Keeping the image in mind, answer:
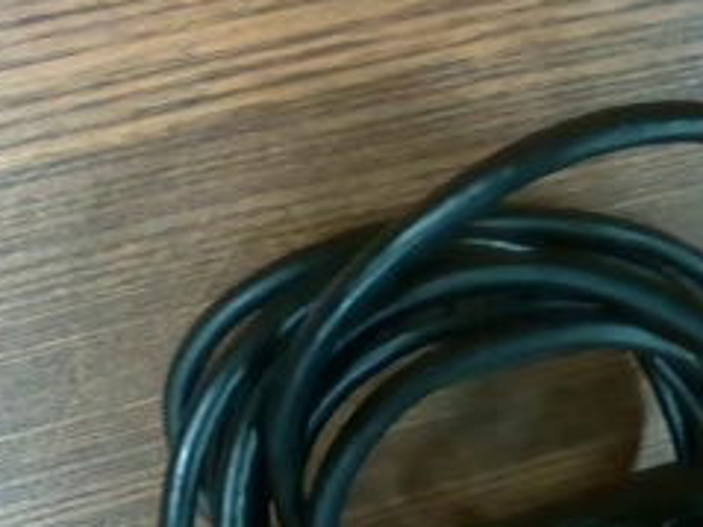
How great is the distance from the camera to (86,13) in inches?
6.07

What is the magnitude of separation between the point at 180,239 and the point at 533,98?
6.7 cm

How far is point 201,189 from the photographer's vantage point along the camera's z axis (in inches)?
6.49

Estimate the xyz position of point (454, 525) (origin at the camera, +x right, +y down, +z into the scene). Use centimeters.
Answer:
(2.1, 5.3, 19.1)

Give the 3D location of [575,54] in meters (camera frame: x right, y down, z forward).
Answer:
(0.040, -0.037, 0.167)

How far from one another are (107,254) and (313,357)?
46 mm

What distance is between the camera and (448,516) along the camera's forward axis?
7.50 inches

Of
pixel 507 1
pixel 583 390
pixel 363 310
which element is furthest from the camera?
pixel 583 390

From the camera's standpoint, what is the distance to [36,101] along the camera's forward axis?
0.16 m

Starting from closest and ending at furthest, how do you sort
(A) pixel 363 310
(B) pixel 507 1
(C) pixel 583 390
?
(A) pixel 363 310
(B) pixel 507 1
(C) pixel 583 390

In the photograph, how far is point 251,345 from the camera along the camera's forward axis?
0.15m

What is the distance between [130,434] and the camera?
0.575 feet

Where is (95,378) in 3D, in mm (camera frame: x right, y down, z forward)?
(-44, 20, 171)

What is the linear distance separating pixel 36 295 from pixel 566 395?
10.0cm

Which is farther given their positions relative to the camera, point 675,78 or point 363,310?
point 675,78

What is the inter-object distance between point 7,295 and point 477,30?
9.1 cm

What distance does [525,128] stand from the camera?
17.0 centimetres

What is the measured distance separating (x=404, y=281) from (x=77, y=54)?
0.06 metres

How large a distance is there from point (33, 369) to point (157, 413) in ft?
0.07

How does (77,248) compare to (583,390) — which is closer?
(77,248)

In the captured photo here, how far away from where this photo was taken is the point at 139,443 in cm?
17.6

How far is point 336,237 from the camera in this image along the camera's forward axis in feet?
0.55

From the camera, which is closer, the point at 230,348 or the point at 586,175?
the point at 230,348
